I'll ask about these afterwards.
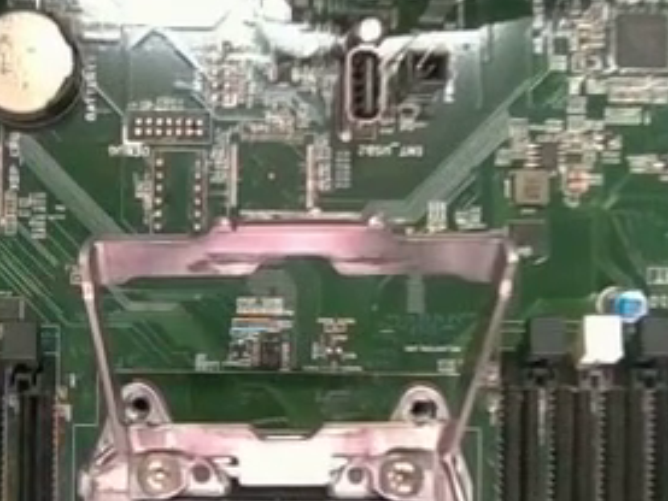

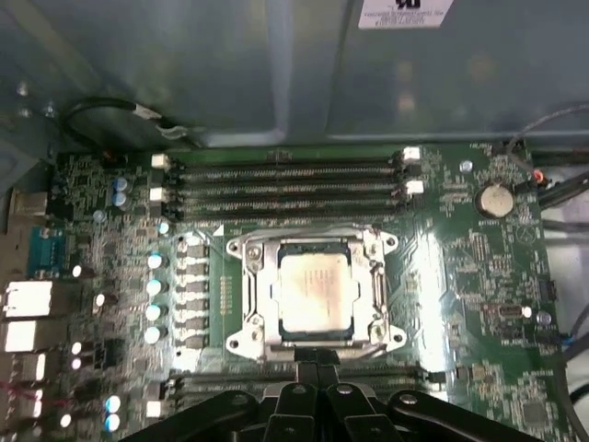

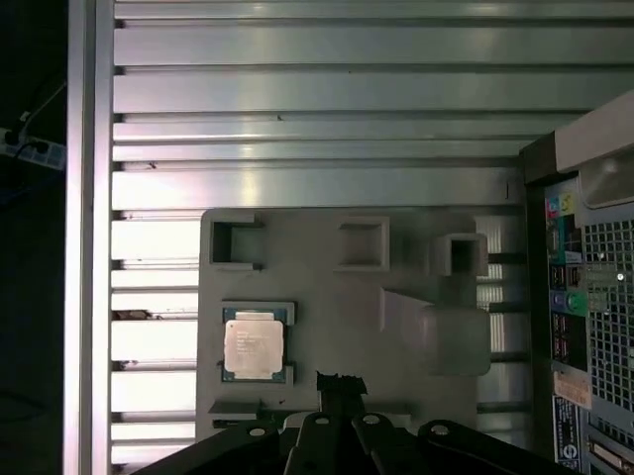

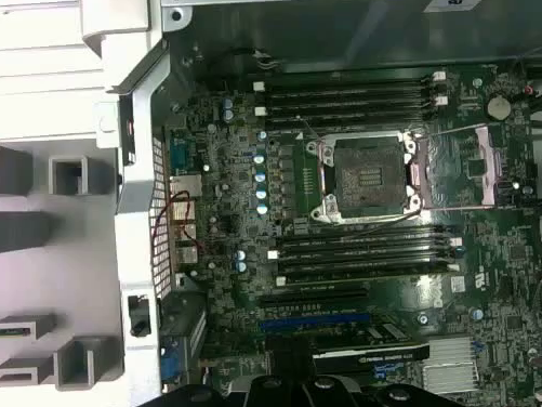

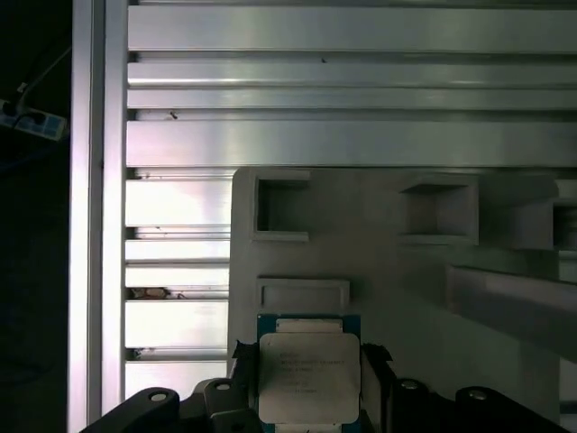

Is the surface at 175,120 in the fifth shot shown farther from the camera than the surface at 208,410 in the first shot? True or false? true
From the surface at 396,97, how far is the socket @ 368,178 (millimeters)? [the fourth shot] 72 millimetres
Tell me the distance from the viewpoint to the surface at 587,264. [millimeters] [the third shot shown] 258 millimetres
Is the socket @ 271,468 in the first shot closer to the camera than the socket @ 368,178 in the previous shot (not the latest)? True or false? true
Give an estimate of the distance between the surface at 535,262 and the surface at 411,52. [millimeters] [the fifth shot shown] 165 millimetres
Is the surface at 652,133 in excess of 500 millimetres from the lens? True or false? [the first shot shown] false
